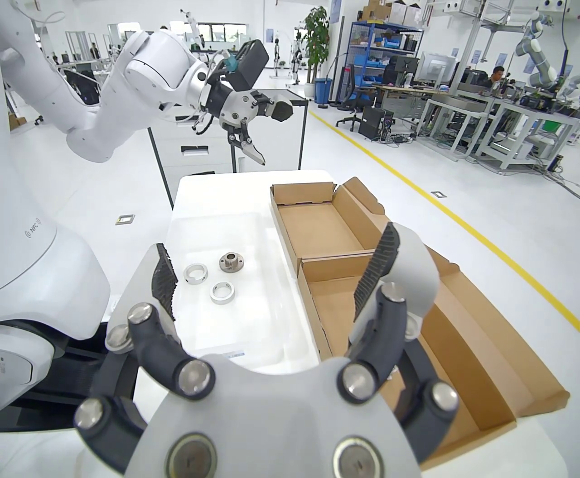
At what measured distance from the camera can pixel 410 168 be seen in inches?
107.76

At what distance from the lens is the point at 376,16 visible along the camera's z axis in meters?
3.979

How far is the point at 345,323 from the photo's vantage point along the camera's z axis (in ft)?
1.342

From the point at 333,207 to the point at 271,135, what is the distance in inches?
23.76

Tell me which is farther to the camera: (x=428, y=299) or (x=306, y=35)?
(x=306, y=35)

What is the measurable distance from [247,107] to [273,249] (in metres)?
0.320

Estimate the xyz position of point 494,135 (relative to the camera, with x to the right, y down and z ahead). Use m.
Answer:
(3.283, -1.435, 3.048)

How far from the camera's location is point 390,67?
363.9 centimetres

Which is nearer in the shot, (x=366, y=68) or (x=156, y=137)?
(x=156, y=137)

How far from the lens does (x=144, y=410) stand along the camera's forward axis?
0.290 m

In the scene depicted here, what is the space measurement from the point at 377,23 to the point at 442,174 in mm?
3824

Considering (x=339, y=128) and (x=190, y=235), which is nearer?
(x=190, y=235)

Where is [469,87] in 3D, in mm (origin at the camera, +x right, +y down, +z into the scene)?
(3163, -2362, 3327)

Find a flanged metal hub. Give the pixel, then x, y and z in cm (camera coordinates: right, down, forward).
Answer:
(230, 262), at (-10.9, 7.4, 48.7)

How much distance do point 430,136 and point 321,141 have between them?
214.3 centimetres

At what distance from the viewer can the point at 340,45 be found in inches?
182.79

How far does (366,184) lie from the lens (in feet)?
7.693

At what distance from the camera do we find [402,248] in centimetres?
8.6
